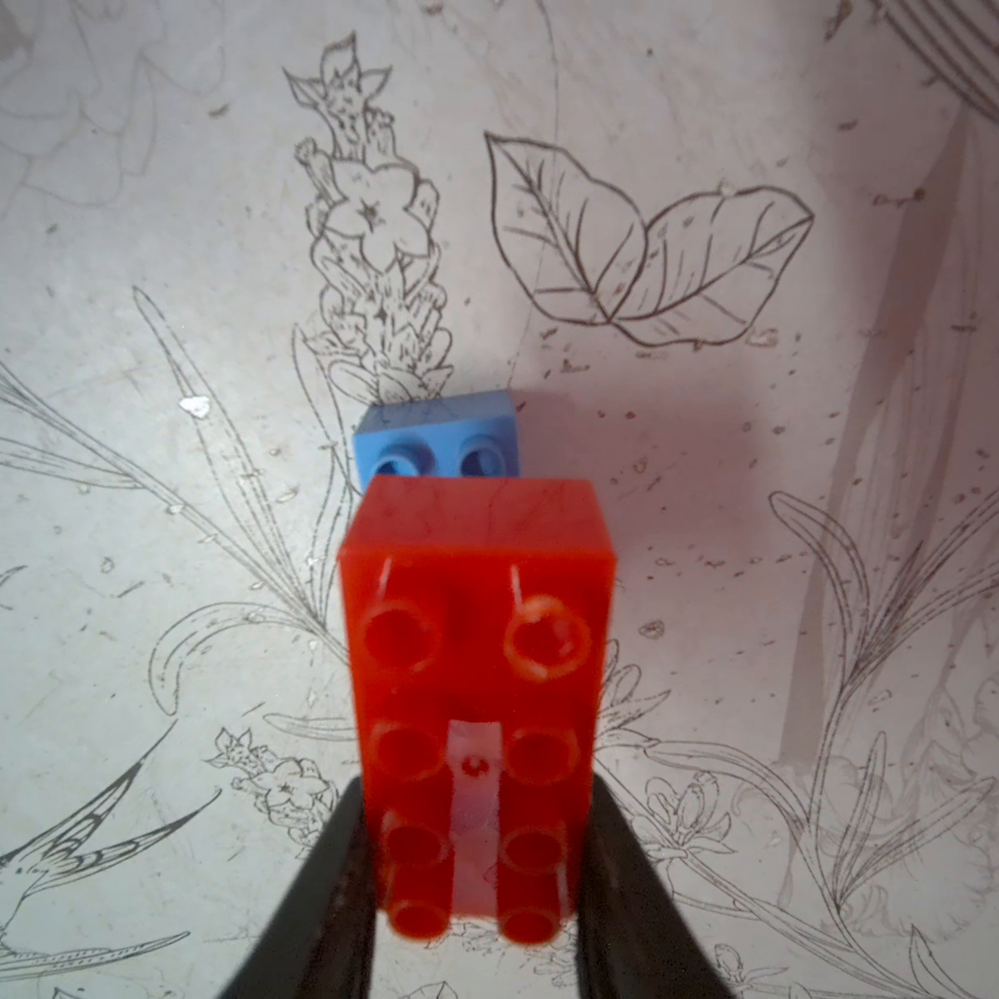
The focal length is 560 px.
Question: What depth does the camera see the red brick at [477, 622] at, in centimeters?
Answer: 6.6cm

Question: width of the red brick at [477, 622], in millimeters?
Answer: 30mm

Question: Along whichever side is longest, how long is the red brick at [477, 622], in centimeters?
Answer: 6.0cm

